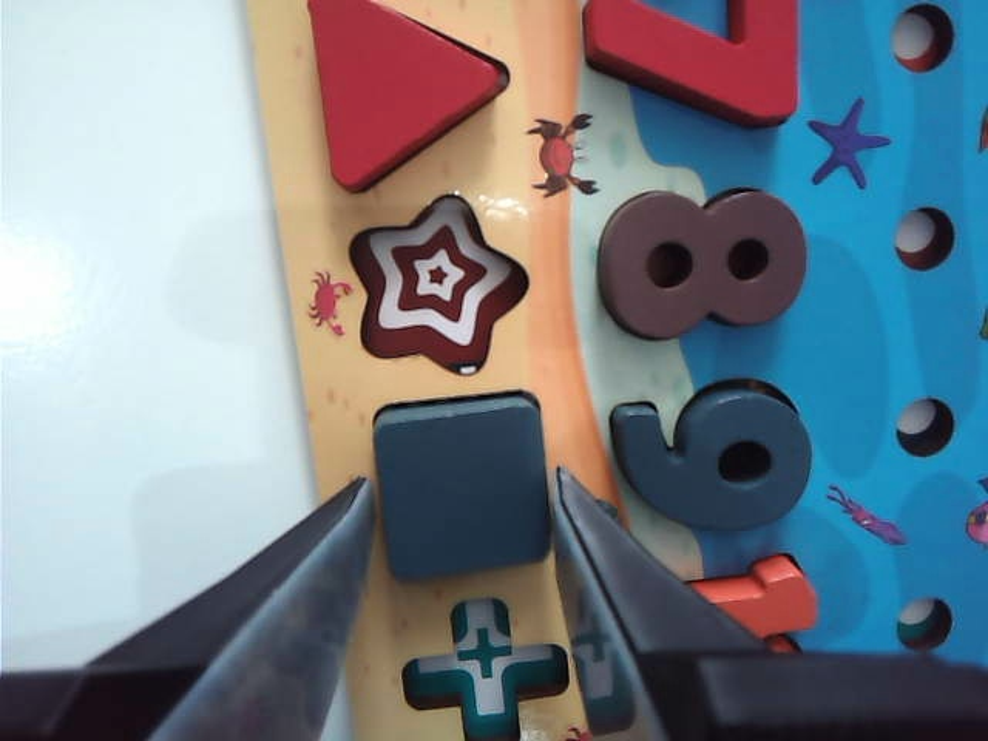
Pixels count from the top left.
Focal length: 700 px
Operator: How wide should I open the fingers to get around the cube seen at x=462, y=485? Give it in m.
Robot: ~0.030 meters
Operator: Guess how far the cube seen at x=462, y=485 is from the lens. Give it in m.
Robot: ~0.127 meters
